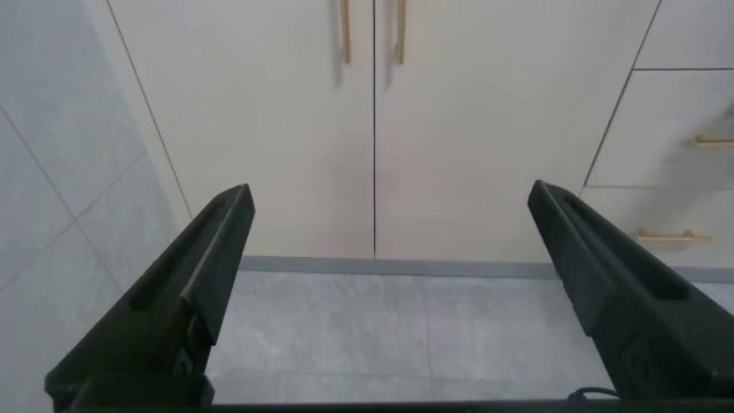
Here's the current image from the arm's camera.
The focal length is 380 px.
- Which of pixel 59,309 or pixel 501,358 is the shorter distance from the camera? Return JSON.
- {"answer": "pixel 59,309"}
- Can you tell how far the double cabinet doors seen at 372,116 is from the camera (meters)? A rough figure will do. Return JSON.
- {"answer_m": 0.67}
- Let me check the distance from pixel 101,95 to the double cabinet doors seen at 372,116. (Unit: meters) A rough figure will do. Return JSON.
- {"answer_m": 0.45}
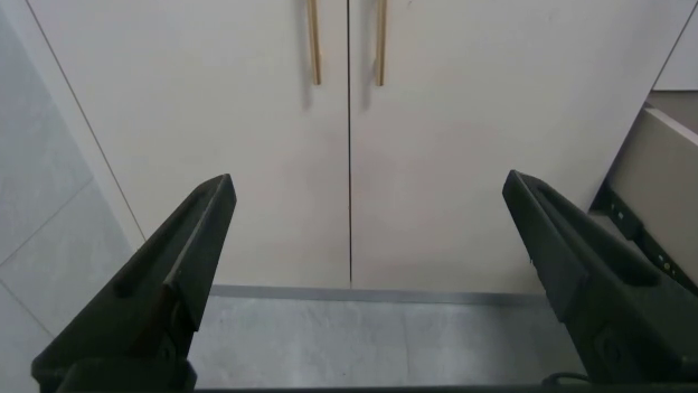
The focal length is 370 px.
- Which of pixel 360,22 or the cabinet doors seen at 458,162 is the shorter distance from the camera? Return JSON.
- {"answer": "pixel 360,22"}
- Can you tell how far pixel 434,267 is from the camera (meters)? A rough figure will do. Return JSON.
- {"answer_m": 0.75}
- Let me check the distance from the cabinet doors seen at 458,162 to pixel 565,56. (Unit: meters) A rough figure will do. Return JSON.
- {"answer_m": 0.20}
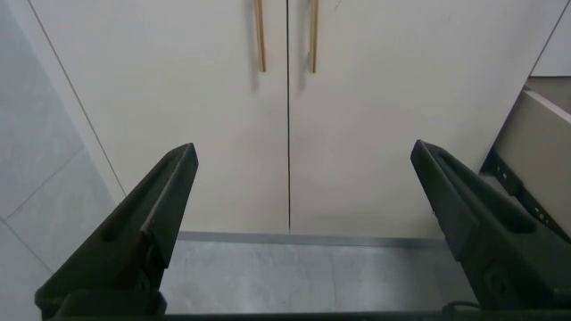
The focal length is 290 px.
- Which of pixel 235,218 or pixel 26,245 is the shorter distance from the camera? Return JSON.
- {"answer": "pixel 26,245"}
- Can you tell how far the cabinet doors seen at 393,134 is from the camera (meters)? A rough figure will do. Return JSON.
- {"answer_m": 0.58}
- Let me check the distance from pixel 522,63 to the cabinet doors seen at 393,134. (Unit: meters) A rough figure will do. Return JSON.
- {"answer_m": 0.24}
